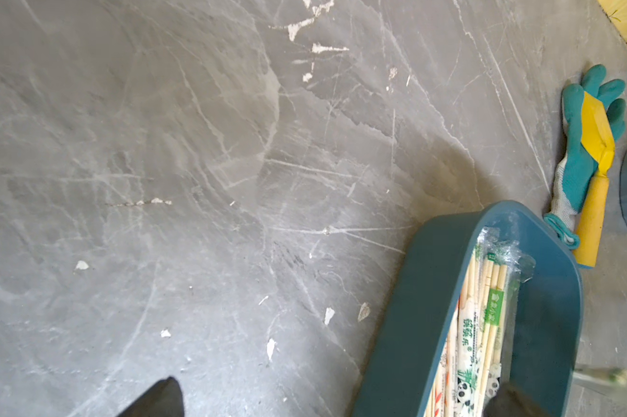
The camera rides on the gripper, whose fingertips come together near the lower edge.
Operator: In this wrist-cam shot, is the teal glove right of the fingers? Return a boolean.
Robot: true
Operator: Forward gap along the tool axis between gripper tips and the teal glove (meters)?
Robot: 0.291
